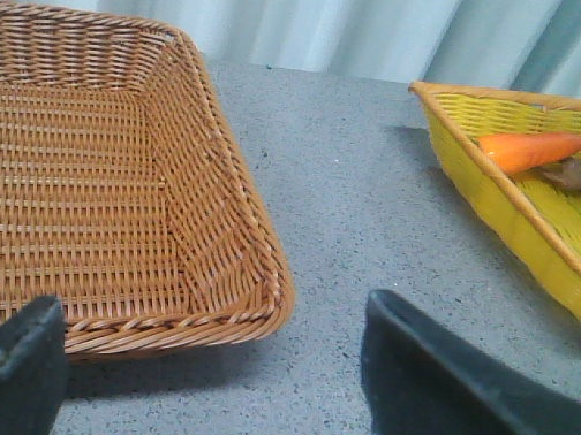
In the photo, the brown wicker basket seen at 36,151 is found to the left of the gripper.
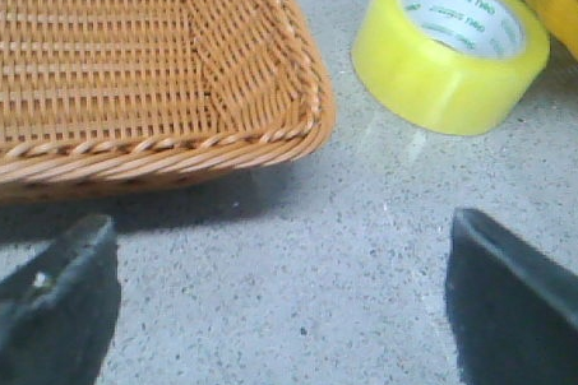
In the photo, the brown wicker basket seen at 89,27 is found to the left of the gripper.
